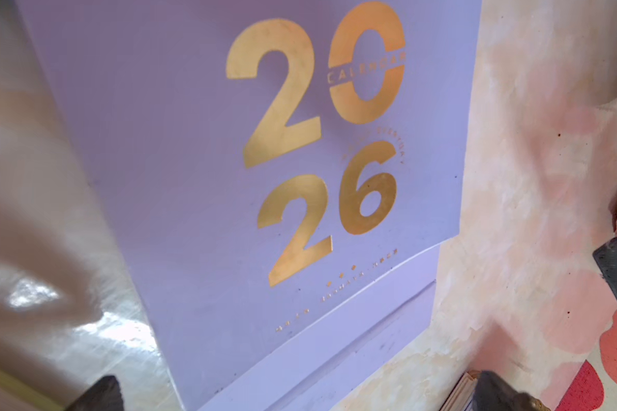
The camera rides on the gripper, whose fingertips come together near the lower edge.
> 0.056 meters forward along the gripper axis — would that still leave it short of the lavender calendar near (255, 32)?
No
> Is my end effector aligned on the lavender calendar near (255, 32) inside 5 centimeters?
No
